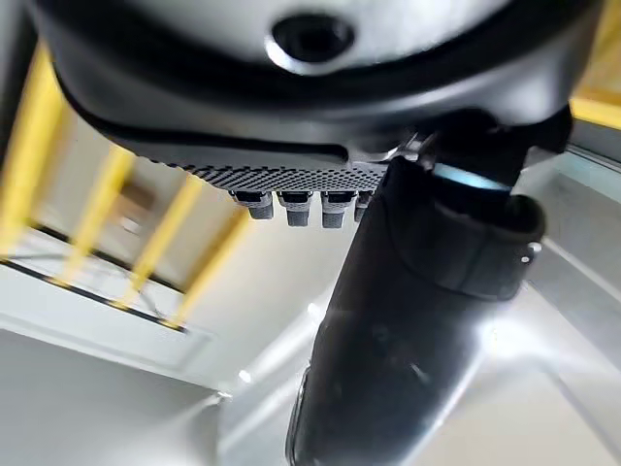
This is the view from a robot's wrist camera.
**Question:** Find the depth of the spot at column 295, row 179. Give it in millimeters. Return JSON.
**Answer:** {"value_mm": 91}

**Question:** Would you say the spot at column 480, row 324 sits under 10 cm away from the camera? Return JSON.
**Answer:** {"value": true}

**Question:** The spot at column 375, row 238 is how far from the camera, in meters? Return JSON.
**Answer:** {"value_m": 0.061}

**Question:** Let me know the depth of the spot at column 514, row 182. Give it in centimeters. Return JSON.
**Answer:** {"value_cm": 5.3}

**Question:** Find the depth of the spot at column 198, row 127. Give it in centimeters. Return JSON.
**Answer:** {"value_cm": 5.3}

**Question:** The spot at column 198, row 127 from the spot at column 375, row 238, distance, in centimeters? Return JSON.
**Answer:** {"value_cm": 4.0}

